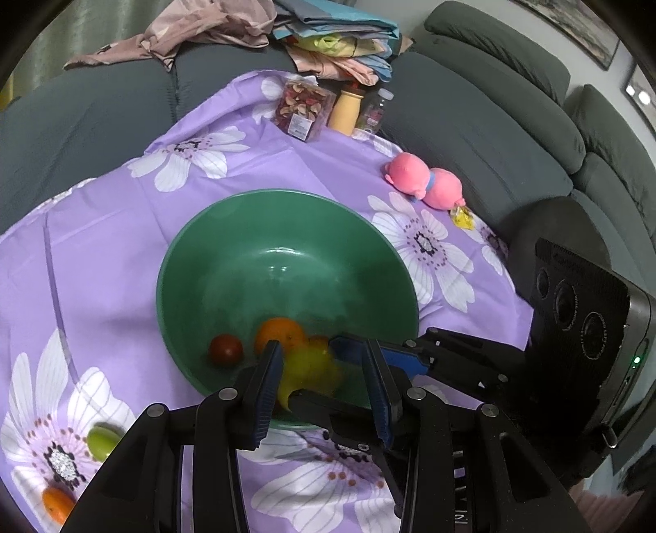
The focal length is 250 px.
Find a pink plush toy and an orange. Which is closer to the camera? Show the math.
Pink plush toy: at (438, 187), depth ≈ 45.4 cm
Orange: at (283, 330), depth ≈ 19.5 cm
Compare the depths: 19.5 < 45.4
Closer: orange
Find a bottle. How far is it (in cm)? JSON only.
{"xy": [370, 119], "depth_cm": 54.8}
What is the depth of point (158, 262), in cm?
21.9
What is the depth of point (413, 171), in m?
0.436
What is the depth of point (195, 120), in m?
0.349
